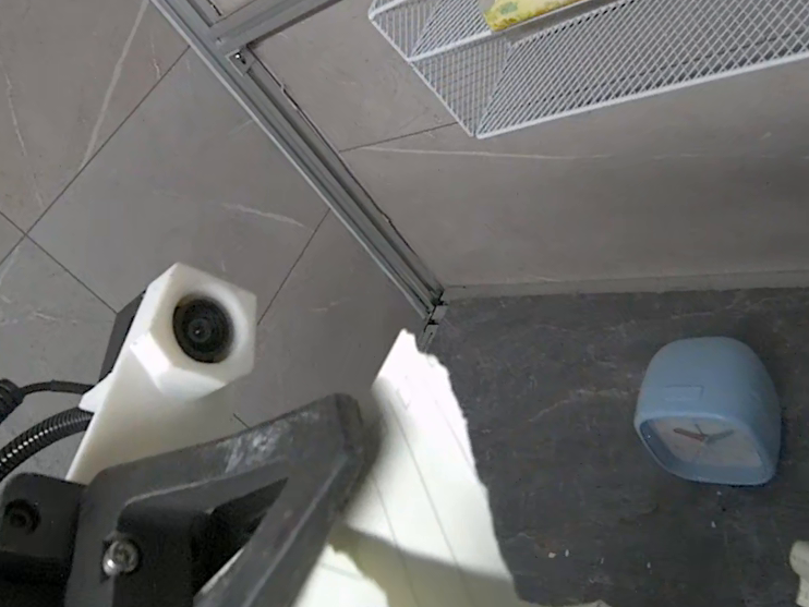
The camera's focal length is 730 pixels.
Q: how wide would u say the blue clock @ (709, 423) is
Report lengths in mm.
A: 101 mm
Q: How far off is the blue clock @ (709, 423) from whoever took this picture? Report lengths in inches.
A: 20.7 in
